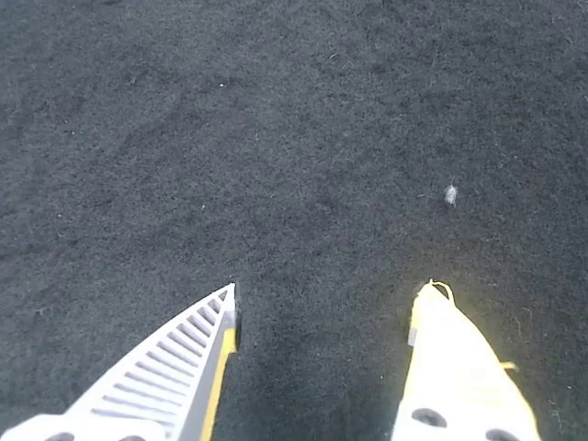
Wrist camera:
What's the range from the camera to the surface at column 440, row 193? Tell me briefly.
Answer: Looks like 185mm.
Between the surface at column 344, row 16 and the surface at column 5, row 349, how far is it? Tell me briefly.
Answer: I'd say 212mm.
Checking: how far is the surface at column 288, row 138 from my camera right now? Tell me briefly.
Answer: It's roughly 194mm from the lens.
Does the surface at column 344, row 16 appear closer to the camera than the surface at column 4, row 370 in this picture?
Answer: No.
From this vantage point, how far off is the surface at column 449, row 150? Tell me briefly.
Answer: Estimated at 190mm.
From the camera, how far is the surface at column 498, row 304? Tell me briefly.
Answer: The depth is 167mm.
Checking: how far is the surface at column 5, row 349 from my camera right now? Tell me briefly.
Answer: Estimated at 168mm.
